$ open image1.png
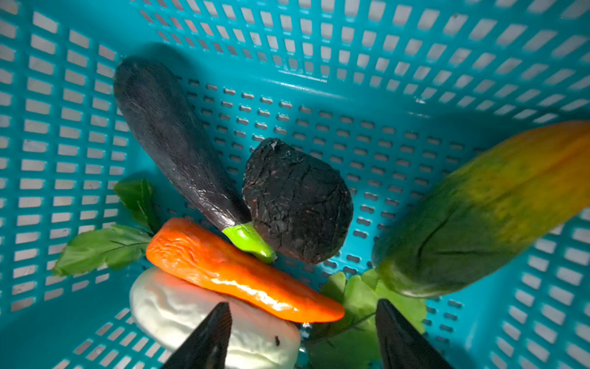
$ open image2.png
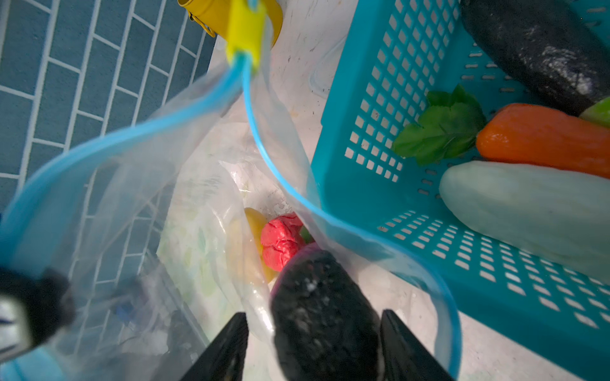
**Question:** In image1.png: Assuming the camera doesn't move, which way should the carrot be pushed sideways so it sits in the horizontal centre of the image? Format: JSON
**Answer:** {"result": "right"}

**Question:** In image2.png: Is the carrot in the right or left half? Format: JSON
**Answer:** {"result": "right"}

